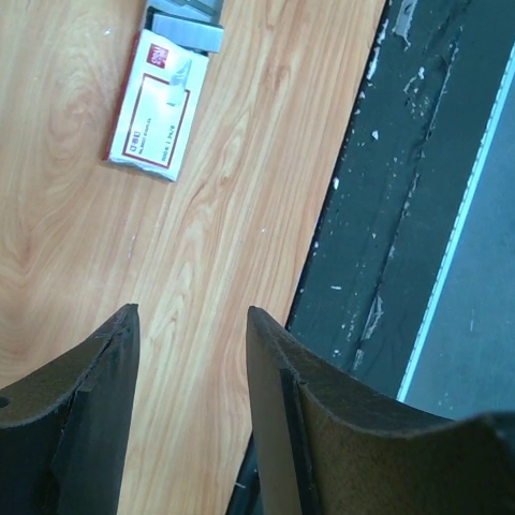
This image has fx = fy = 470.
**What size is the white-and-red box along its longest edge? Answer in inches.**
2.6 in

**What's the grasp width for the white-and-red box? Answer in inches.**
1.5 in

